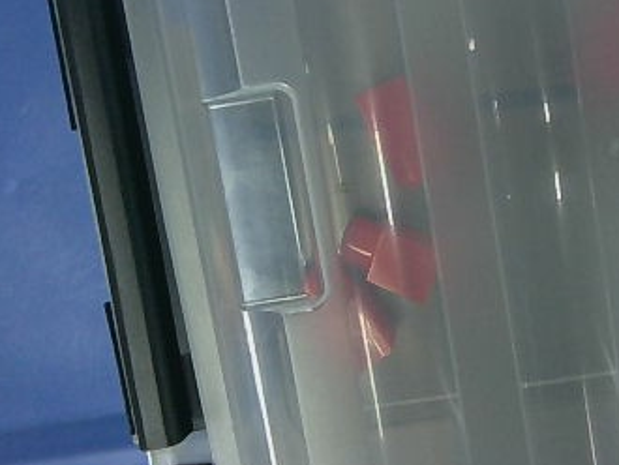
What's the camera's distance to the point at (64, 351)? Answer: About 51.9 cm from the camera.
Range to the point at (211, 460)? Answer: Roughly 34.7 cm.
Along the viewing direction, how far away is the point at (132, 132)? Answer: I'd say 32.1 cm.
Is the point at (182, 364) farther from the camera than the point at (42, 160), or is it the other way around? Answer: The point at (42, 160) sits farther back.
camera to the point at (139, 353) distance pls Answer: 33.1 cm or so.
